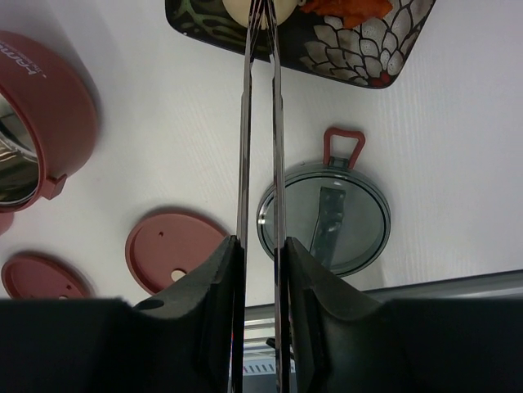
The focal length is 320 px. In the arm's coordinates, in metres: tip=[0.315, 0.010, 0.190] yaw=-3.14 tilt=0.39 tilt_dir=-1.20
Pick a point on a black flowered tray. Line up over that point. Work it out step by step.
Black flowered tray: at (368, 55)
Where the gripper would land: (290, 129)
Error right in the picture ≈ 0.061 m
Error up in the picture ≈ 0.067 m
Picture right, in the arm's axes = (cos(yaw), sin(yaw)) = (cos(-3.14), sin(-3.14)) = (-1.000, -0.002)
Picture up, in the arm's axes = (-sin(yaw), cos(yaw)) = (0.002, -1.000)
Move = error right × picture right + error up × picture up = 0.061 × (-1.000, -0.002) + 0.067 × (0.002, -1.000) = (-0.061, -0.067) m
Target = tip + move = (0.315, 0.010) + (-0.061, -0.067) = (0.254, -0.057) m
Distance to move = √((-0.061)² + (-0.067)²) = 0.091 m
Lined up before moving (within 0.02 m)? 0.091 ≥ 0.02, so no
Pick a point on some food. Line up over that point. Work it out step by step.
Food: at (355, 11)
Where the gripper would land: (290, 129)
Error right in the picture ≈ 0.046 m
Error up in the picture ≈ 0.097 m
Picture right, in the arm's axes = (cos(yaw), sin(yaw)) = (cos(-3.14), sin(-3.14)) = (-1.000, -0.002)
Picture up, in the arm's axes = (-sin(yaw), cos(yaw)) = (0.002, -1.000)
Move = error right × picture right + error up × picture up = 0.046 × (-1.000, -0.002) + 0.097 × (0.002, -1.000) = (-0.046, -0.097) m
Target = tip + move = (0.315, 0.010) + (-0.046, -0.097) = (0.269, -0.087) m
Distance to move = √((-0.046)² + (-0.097)²) = 0.107 m
Lined up before moving (within 0.02 m)? 0.107 ≥ 0.02, so no
